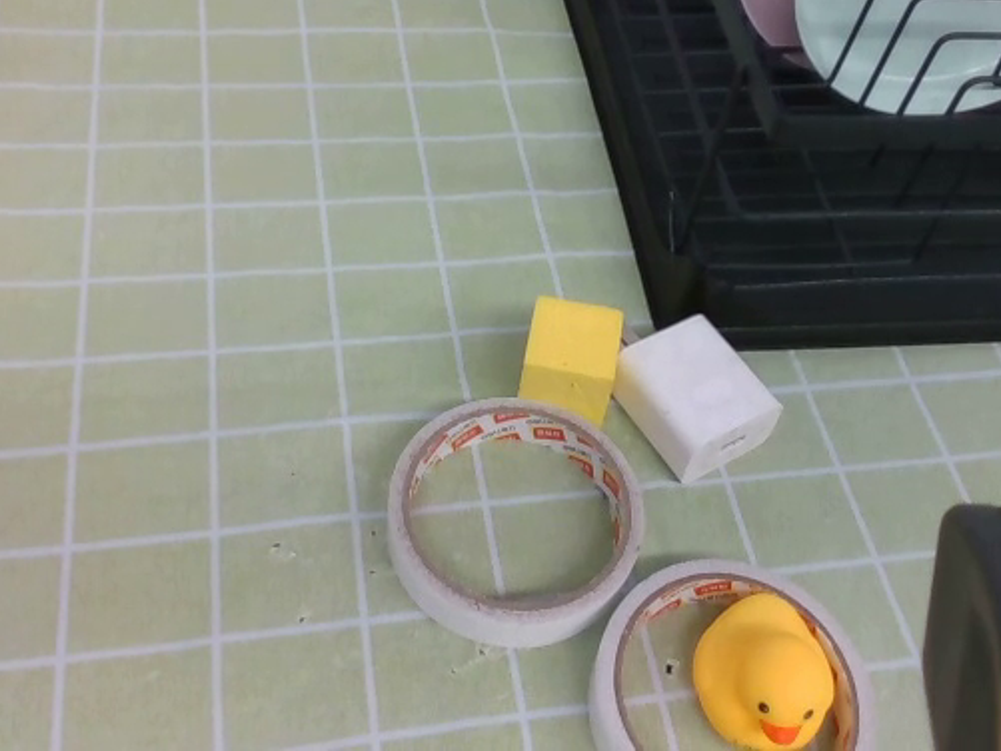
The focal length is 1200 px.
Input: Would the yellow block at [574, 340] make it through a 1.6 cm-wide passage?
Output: no
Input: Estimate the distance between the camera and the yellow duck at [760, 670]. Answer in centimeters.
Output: ~39.4 cm
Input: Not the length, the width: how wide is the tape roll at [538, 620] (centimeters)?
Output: ~9.2 cm
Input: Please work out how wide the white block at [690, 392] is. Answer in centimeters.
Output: ~4.9 cm
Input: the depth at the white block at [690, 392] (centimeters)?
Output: ~47.3 cm
